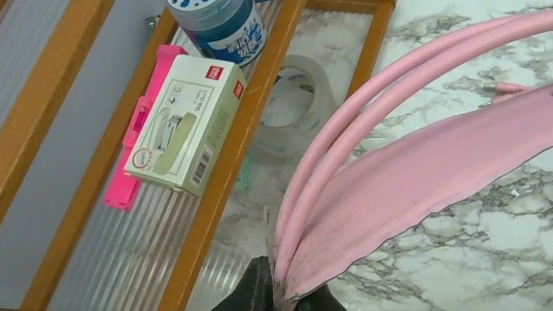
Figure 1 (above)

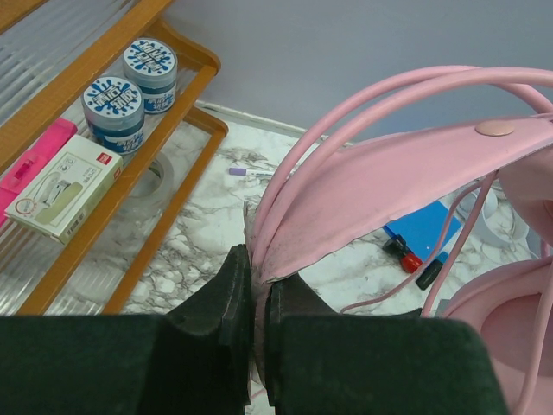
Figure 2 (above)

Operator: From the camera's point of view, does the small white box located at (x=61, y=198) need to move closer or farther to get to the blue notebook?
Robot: farther
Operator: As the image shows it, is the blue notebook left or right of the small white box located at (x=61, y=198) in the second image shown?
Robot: right
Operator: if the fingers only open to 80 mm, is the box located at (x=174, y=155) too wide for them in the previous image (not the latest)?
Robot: no
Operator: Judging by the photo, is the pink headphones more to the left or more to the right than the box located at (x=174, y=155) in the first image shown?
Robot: right
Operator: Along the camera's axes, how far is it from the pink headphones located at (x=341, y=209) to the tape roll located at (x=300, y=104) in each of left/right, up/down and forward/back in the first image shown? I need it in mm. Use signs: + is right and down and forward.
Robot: (-18, -127, 352)
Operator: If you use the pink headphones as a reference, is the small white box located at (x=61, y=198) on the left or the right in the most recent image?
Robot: left
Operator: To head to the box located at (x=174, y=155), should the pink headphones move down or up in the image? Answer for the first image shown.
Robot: up
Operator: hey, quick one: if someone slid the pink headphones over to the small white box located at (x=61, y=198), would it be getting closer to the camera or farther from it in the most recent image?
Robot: farther
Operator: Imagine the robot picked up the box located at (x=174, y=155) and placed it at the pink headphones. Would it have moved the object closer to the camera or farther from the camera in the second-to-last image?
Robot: closer
